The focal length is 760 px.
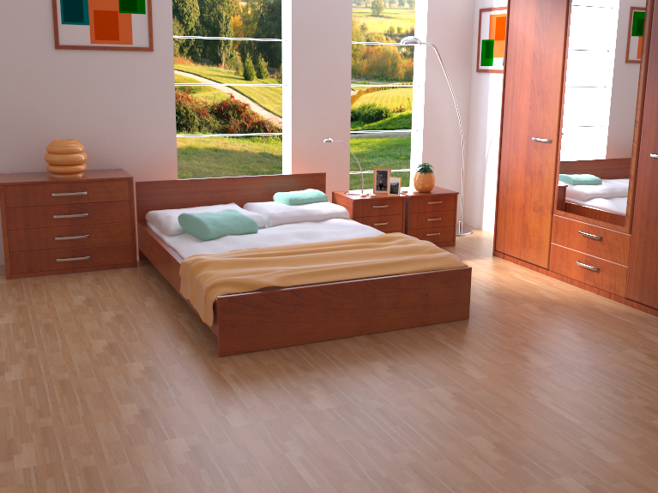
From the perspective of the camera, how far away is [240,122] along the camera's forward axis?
7867 mm

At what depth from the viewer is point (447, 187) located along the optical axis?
6.61 meters

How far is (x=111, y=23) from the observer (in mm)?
5203

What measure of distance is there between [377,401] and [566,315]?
1623 mm

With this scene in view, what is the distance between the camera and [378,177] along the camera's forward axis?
5.69m

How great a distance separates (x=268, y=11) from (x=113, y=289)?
13.3 feet

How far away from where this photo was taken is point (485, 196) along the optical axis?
21.1ft

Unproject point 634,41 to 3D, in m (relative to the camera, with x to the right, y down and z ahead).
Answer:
(1.73, -1.16, 4.23)

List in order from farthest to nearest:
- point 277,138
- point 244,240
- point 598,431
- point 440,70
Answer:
1. point 277,138
2. point 440,70
3. point 244,240
4. point 598,431

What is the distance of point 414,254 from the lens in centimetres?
431

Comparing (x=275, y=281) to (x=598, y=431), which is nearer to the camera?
(x=598, y=431)

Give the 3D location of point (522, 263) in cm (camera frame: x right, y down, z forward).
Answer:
(136, 12, 534)

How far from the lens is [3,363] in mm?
3550

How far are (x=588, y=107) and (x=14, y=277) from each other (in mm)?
3760

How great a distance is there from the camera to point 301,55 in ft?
19.1

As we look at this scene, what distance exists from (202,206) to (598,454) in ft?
11.4

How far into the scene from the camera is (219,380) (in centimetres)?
338

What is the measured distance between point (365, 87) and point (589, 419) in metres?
5.64

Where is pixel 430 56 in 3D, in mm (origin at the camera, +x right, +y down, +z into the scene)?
(841, -1581, 6265)

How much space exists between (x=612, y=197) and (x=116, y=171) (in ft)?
10.8

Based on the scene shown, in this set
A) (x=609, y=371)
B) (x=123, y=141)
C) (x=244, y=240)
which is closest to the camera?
(x=609, y=371)

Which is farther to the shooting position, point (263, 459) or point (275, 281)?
point (275, 281)

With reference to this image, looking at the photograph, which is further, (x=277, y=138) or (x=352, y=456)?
(x=277, y=138)
